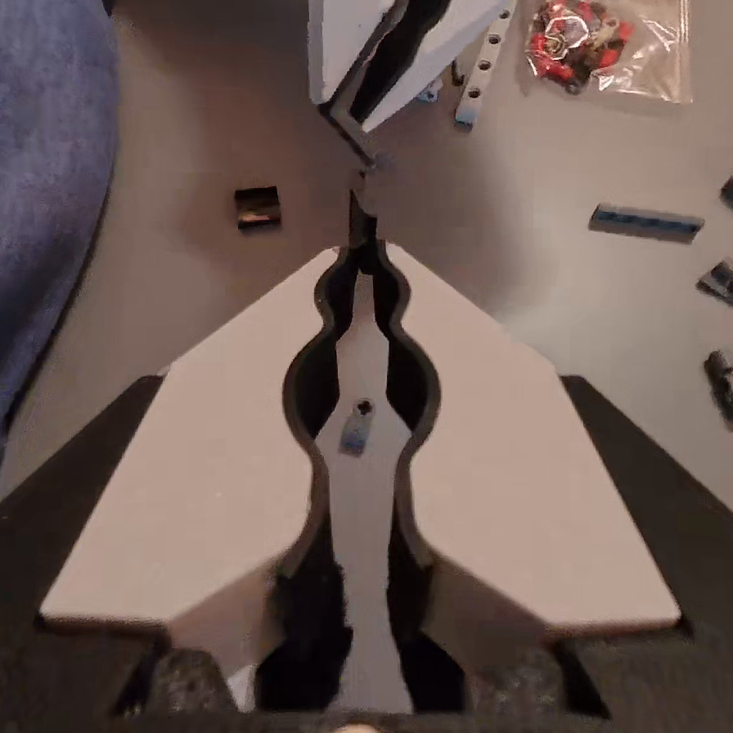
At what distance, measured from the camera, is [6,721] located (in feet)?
0.191

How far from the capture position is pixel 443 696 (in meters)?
0.197

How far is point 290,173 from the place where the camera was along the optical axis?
255 millimetres

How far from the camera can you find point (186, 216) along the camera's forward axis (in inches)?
9.69

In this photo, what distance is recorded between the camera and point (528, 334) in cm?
23.6

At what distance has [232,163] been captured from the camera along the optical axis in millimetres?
255
